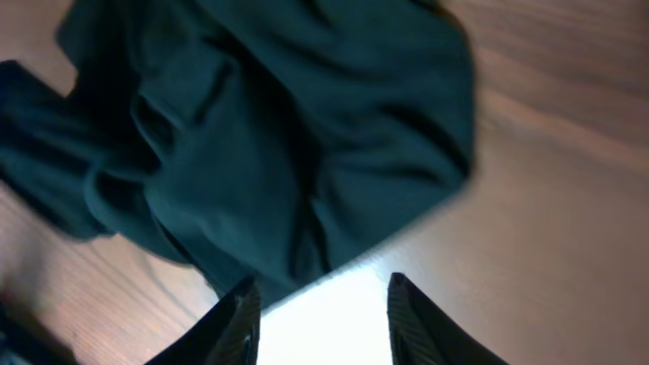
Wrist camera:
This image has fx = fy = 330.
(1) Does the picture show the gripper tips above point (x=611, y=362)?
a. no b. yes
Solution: b
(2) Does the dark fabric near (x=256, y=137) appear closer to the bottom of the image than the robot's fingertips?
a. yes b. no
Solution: b
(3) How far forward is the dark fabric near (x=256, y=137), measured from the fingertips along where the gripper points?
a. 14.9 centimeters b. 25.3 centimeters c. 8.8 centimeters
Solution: a
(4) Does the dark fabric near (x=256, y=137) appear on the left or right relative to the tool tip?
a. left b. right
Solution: a
